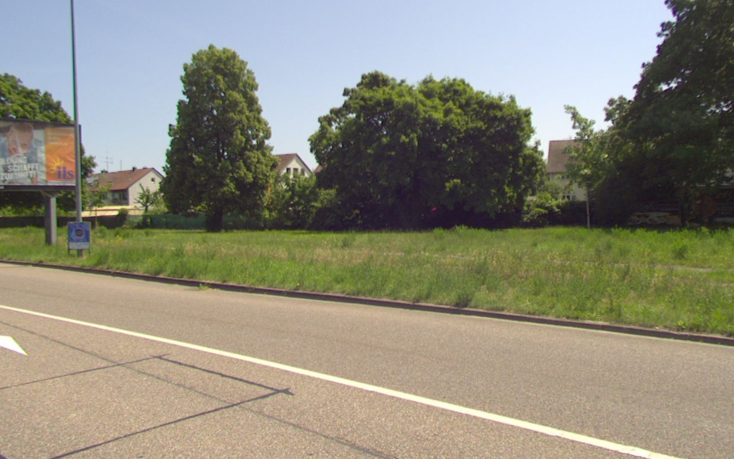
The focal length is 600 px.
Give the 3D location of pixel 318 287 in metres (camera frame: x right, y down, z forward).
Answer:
(-0.92, 1.07, 11.58)

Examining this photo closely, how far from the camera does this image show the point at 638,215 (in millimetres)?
43108

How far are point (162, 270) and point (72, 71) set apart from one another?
892 centimetres

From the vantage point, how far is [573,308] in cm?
860

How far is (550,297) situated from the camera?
9580 mm

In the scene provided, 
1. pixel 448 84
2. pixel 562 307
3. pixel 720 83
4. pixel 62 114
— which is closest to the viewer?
pixel 562 307

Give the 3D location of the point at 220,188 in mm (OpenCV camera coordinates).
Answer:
(-11864, -3231, 48847)

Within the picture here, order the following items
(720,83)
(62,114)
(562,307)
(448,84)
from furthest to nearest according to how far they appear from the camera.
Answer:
1. (62,114)
2. (448,84)
3. (720,83)
4. (562,307)

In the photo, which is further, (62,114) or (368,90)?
(62,114)

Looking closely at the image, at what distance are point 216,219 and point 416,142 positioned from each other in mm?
21498

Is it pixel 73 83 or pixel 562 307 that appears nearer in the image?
pixel 562 307

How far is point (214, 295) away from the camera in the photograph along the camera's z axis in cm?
1250

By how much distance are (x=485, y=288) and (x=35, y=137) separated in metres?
21.7

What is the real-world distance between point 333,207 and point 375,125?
1346 centimetres

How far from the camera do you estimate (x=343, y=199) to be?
165ft

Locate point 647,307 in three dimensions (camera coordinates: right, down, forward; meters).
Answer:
(3.92, 1.05, 8.51)

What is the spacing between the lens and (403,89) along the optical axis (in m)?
39.3

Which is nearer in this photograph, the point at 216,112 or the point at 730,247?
the point at 730,247

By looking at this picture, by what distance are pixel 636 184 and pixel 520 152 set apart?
944 centimetres

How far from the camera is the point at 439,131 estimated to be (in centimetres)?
3586

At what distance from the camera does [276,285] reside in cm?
1228

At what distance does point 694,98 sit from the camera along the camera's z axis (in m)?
31.3

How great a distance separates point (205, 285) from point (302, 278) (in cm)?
281
